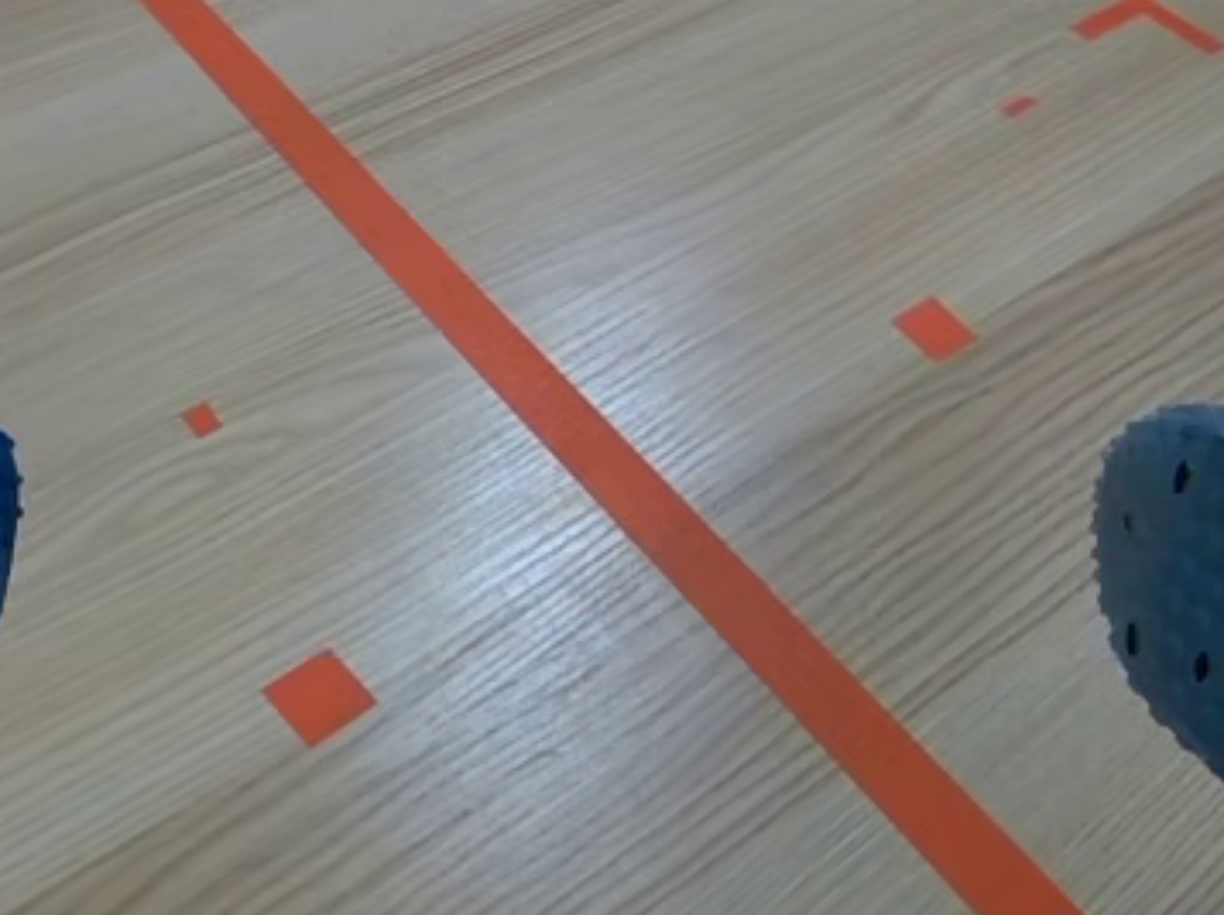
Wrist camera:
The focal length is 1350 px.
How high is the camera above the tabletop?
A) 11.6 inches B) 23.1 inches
A
